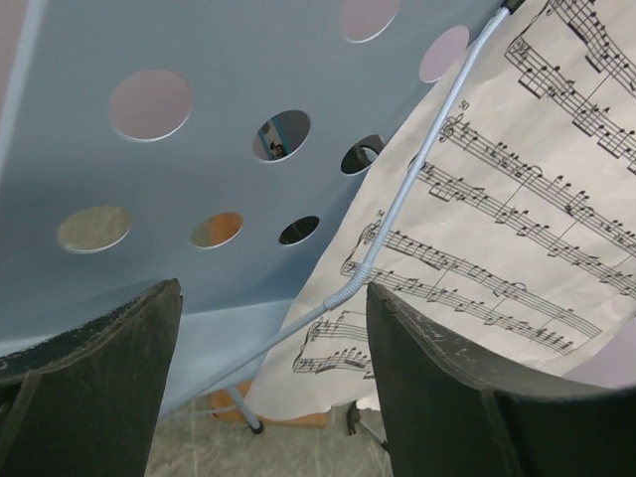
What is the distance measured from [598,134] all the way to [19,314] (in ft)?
0.766

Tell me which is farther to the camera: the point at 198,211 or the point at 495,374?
the point at 198,211

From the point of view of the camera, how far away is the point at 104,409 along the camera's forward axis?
8.5 cm

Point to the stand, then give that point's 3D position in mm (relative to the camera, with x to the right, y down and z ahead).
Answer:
[118, 258], at (-64, 7, 134)

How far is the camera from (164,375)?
0.126 metres

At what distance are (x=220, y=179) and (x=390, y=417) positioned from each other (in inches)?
3.28

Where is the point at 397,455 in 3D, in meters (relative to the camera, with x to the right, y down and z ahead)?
(0.019, 0.053, 0.105)

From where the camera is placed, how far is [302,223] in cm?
17.5

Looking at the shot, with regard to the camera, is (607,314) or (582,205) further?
(607,314)

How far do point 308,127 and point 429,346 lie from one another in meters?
0.076

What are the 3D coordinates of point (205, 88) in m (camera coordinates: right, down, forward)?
(-0.028, -0.036, 0.103)

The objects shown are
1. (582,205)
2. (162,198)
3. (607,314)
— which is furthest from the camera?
(607,314)

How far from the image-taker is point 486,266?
0.220 meters

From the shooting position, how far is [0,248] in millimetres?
109

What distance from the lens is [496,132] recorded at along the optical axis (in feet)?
0.575

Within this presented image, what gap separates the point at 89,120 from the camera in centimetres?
9.2

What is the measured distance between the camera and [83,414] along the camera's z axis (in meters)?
0.076

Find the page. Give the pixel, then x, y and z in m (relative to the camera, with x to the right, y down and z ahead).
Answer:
(546, 229), at (0.109, -0.005, 0.213)
